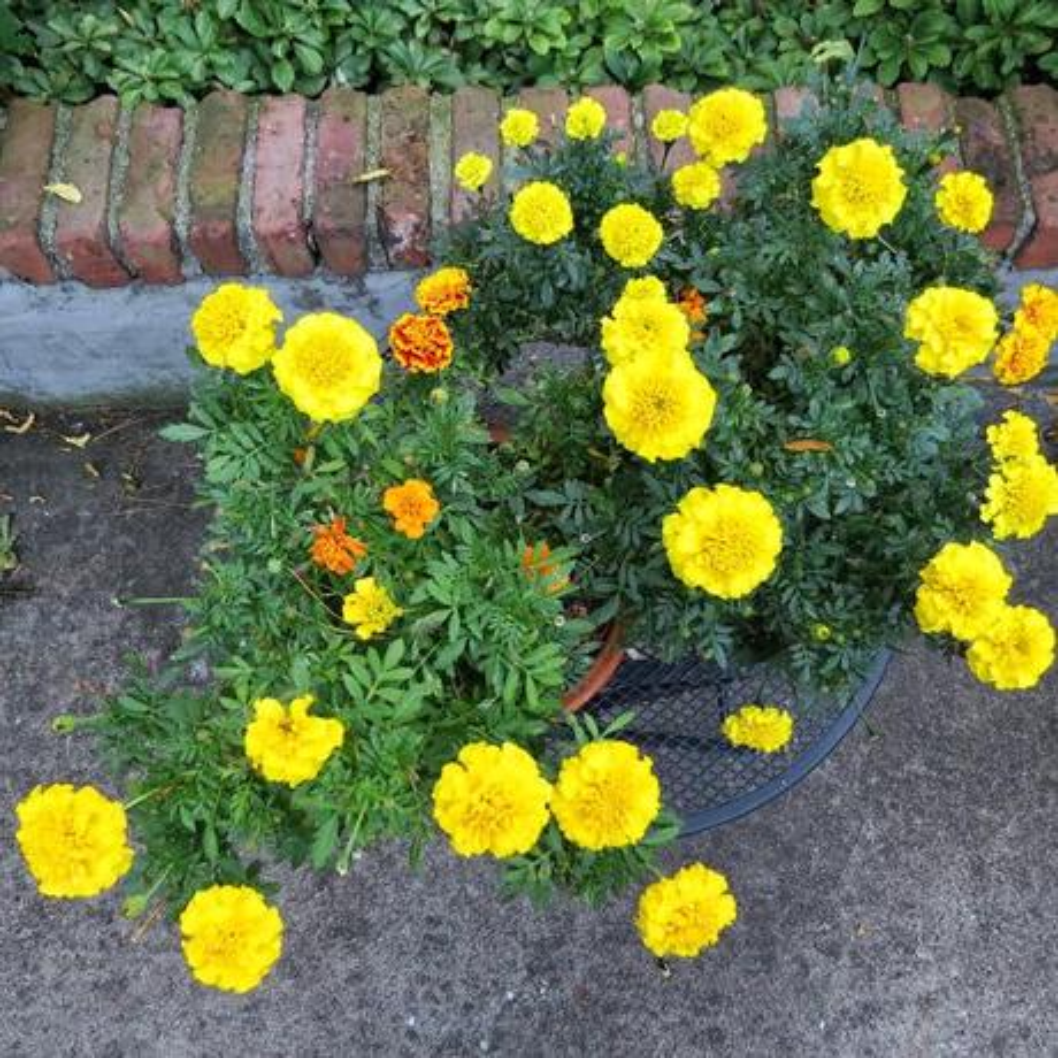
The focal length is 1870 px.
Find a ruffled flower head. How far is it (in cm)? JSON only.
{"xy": [723, 541], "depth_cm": 120.8}
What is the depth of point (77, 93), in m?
1.715
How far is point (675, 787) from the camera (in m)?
1.515
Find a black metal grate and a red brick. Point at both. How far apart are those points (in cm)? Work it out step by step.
Black metal grate: pixel (700, 739), depth ≈ 153.7 cm
Red brick: pixel (93, 196), depth ≈ 165.1 cm
Gap in the image plane ≈ 70.3 cm
Depth gap = 165.1 − 153.7 = 11.4 cm
Distance = √(gap in the image plane² + depth gap²) = √(70.3² + 11.4²) = 71.2 cm
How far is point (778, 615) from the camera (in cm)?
138.3
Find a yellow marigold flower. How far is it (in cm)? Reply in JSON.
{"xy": [491, 801], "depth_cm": 119.1}
